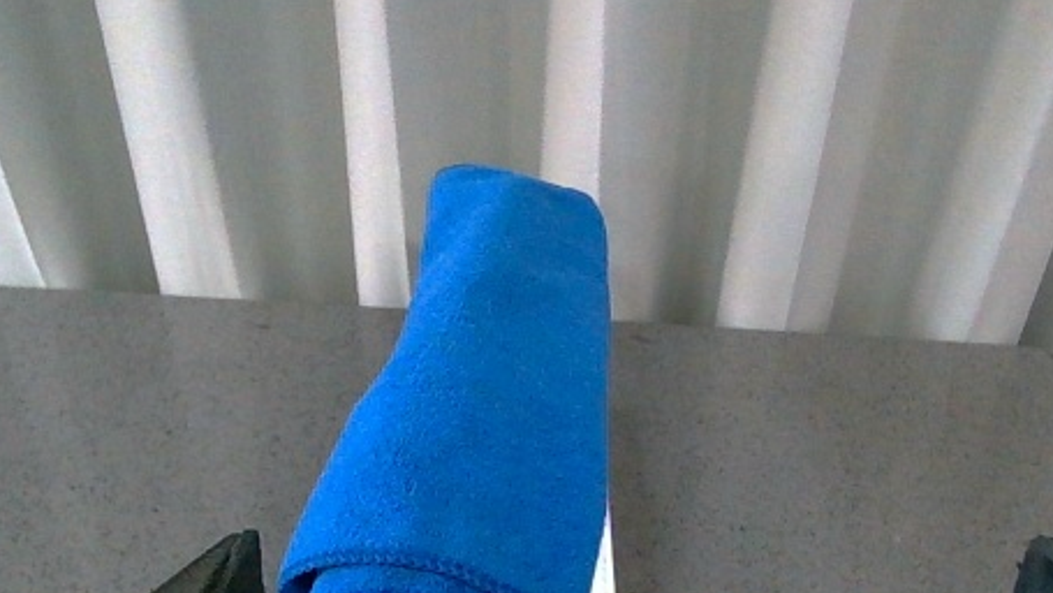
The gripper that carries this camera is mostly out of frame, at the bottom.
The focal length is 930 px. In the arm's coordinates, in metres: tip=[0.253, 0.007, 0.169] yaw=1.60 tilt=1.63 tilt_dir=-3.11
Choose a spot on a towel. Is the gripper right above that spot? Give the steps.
Towel: at (466, 425)
Where the gripper would land: below the image
Offset right in the image ≈ -0.035 m
Offset up in the image ≈ 0.208 m
Image right, in the arm's axes = (cos(yaw), sin(yaw)) = (cos(1.60), sin(1.60)) = (-0.029, 1.000)
Image up, in the arm's axes = (-sin(yaw), cos(yaw)) = (-1.000, -0.029)
Move = offset right · image right + offset up · image up = -0.035 · (-0.029, 1.000) + 0.208 · (-1.000, -0.029) = (-0.207, -0.041) m
New position = tip + move = (0.253, 0.007) + (-0.207, -0.041) = (0.046, -0.034) m
Length of the move = √((-0.207)² + (-0.041)²) = 0.211 m
Lined up (within 0.02 m)? 0.211 ≥ 0.02, so no
